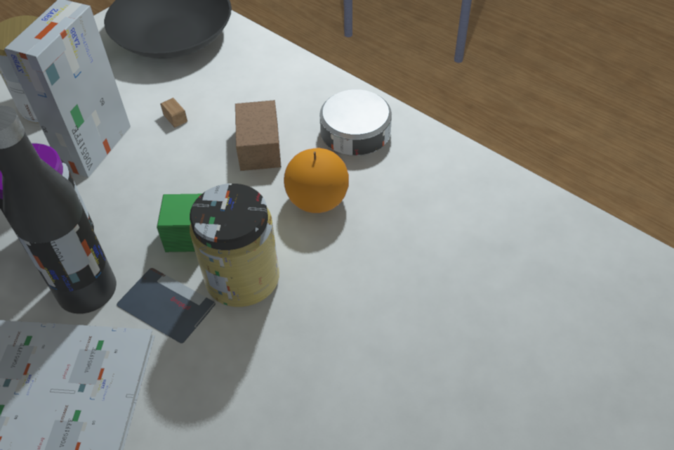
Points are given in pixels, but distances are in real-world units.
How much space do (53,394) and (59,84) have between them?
310mm

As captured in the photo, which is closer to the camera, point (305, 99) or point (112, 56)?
point (305, 99)

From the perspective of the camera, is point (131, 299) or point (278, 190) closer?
point (131, 299)

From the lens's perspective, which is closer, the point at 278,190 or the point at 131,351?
the point at 131,351

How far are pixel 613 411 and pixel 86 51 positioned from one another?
63.0cm

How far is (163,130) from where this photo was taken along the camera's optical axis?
33.66 inches

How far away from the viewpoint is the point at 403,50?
228.2cm

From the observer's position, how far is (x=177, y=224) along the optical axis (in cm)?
70.3

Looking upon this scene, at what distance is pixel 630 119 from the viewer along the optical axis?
2057 mm

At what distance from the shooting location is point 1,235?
0.756 m

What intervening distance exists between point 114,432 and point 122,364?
65mm

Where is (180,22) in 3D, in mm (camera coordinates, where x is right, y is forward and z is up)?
(-221, 988, 286)

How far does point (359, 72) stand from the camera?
221.6 cm

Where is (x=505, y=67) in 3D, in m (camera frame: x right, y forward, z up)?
(0.536, 2.218, 0.500)

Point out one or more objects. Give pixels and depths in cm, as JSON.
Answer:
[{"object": "box", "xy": [257, 135], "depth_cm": 78.9}, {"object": "jar", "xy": [234, 244], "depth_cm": 61.4}]

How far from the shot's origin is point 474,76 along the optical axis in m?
2.190

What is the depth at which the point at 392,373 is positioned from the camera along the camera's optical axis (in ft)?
2.115

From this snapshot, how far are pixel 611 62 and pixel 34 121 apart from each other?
188.4 cm
